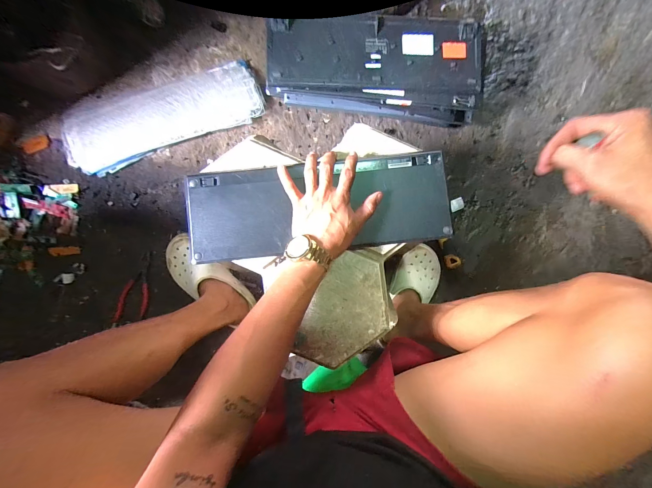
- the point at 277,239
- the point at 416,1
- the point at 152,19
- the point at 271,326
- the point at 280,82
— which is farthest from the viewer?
the point at 416,1

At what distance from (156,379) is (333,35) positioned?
2.304ft

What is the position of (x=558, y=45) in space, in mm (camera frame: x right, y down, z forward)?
(626, -535, 744)

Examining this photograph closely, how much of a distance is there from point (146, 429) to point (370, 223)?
434 millimetres

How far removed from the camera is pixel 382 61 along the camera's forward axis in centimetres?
57.5

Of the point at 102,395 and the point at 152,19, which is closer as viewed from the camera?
the point at 102,395

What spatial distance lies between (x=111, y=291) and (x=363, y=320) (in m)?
0.681

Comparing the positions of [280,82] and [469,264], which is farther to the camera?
[469,264]

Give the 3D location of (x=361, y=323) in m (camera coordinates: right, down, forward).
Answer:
(0.057, 0.128, 0.444)

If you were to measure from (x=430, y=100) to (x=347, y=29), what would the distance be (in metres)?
0.229

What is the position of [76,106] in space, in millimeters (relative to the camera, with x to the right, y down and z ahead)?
(-587, -324, 653)

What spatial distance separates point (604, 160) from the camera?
25.9cm

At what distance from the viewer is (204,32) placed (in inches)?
27.13

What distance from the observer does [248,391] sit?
0.974 feet

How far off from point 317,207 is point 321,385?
35.9cm

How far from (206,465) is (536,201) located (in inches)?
33.65

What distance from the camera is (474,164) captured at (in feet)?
2.364

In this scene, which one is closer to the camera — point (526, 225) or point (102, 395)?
point (102, 395)

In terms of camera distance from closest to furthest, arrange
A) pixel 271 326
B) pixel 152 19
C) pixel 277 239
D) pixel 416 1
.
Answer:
1. pixel 271 326
2. pixel 277 239
3. pixel 152 19
4. pixel 416 1

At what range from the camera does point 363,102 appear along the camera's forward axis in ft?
2.054

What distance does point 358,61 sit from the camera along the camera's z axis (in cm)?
57.1

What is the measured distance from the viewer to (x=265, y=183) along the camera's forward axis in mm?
435

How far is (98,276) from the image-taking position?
687 millimetres
